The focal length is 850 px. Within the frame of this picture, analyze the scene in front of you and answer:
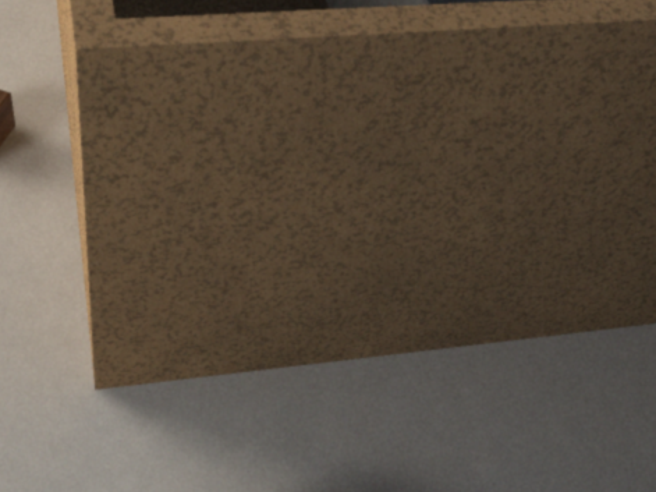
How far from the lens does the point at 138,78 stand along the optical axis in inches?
10.39

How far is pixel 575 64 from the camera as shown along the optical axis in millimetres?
314

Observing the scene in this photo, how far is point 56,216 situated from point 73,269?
39mm

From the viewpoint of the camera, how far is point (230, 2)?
620 mm

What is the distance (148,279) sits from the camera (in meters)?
0.354

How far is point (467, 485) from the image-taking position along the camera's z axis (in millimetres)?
430

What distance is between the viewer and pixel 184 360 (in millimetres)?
417

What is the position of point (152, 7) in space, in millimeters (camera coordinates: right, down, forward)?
(-126, -172, 601)

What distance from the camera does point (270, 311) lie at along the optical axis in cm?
39.9

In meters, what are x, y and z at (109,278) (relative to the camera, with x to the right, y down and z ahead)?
(-0.090, 0.014, 0.346)

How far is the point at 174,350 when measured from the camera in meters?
0.407

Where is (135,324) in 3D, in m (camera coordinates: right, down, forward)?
(-0.087, 0.036, 0.379)

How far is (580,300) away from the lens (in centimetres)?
46.7
